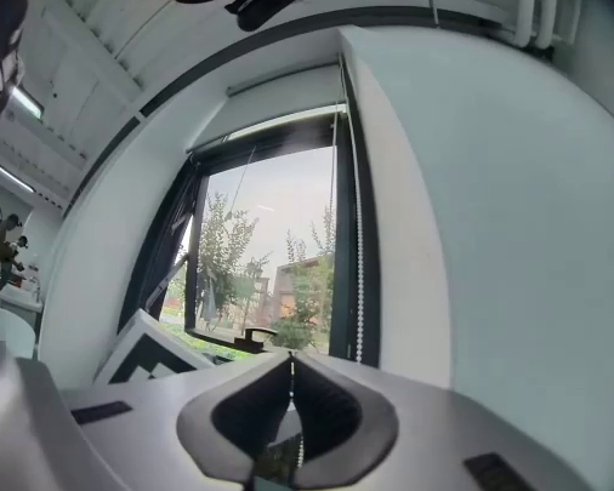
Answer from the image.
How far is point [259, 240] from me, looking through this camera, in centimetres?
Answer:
approximately 65.8 centimetres
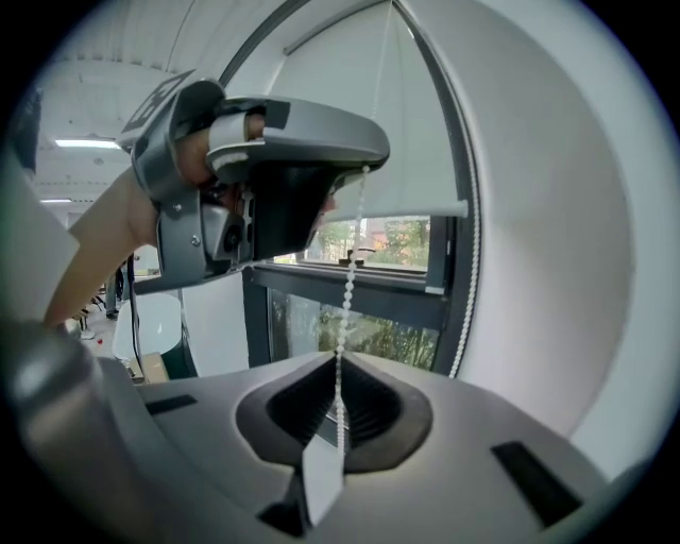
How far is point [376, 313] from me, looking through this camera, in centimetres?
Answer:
approximately 34.0 centimetres
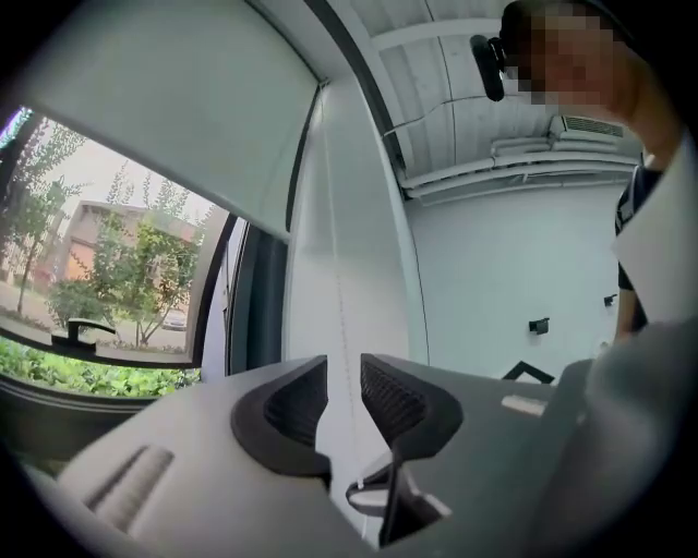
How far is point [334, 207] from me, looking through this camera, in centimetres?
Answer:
approximately 30.8 centimetres
